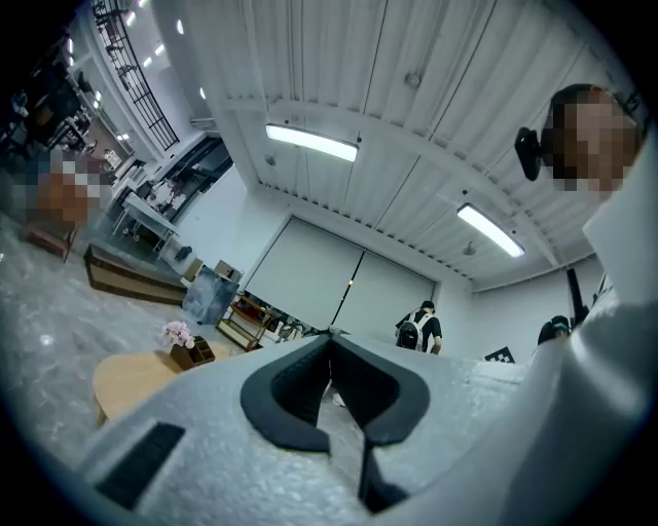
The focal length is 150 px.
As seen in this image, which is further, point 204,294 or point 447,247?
point 447,247

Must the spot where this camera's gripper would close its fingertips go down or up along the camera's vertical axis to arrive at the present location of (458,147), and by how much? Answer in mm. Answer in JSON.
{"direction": "up", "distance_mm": 1173}

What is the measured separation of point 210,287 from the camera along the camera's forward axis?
6.595 feet

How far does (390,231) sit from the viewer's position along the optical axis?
2892 mm

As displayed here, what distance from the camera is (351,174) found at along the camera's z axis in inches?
83.71

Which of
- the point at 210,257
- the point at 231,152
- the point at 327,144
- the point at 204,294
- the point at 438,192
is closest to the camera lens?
the point at 327,144

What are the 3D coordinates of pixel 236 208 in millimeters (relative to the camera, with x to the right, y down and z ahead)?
(-2124, -1144, 3187)

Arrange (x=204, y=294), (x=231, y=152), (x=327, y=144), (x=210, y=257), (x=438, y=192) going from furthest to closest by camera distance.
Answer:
(x=210, y=257) > (x=231, y=152) > (x=204, y=294) > (x=438, y=192) > (x=327, y=144)

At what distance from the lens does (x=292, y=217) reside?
11.144 feet

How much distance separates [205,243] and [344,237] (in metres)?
3.050

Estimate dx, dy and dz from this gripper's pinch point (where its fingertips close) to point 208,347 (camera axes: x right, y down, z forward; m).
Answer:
(-0.720, 0.479, 0.592)

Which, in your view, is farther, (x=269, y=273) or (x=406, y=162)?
(x=269, y=273)

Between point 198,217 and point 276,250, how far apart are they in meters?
2.241

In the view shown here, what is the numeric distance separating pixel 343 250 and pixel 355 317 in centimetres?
137.6

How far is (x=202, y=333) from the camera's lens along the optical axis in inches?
64.64

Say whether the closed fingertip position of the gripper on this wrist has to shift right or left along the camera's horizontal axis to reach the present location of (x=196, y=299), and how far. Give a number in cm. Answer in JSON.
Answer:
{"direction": "left", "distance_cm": 204.5}

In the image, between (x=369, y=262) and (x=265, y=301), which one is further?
(x=369, y=262)

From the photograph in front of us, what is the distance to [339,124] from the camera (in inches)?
59.02

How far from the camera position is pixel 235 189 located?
3379mm

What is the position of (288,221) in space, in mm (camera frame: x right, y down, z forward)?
(-910, -809, 3350)

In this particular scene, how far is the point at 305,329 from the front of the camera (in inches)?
104.57

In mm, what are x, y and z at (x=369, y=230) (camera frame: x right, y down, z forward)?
(817, -549, 3069)

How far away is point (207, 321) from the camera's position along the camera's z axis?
76.76 inches

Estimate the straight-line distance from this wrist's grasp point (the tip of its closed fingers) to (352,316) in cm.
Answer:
291.0

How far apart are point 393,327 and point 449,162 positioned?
110.50 inches

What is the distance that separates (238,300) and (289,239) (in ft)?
5.138

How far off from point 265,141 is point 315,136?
1313 millimetres
